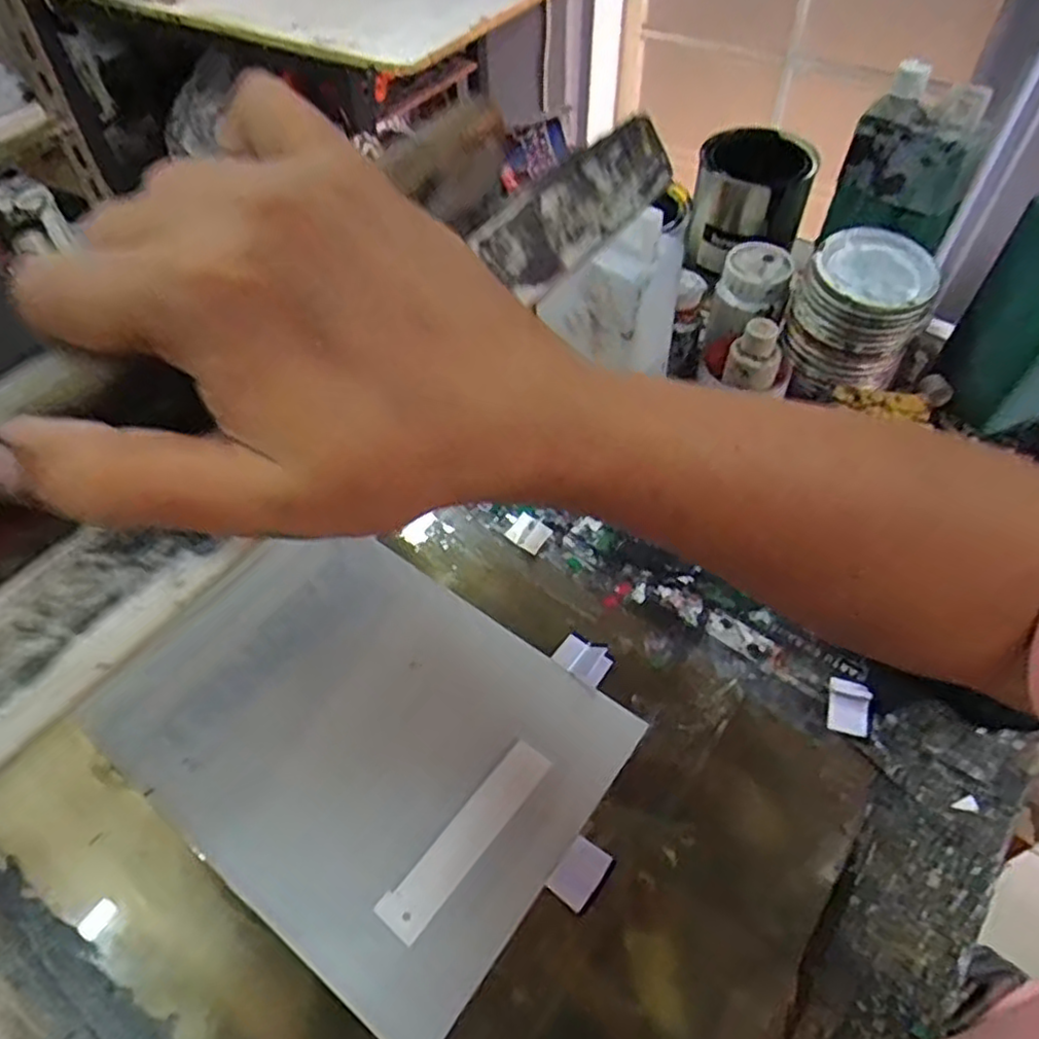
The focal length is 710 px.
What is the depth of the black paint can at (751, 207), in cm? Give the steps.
Edge pixels: (715, 133), (715, 280)
True span ≈ 14.6 cm
Span in the image = 280 - 133 = 147 px
Distance from the camera = focal length * true span / span in the image = 710 * 14.6 / 147 = 70.5 cm
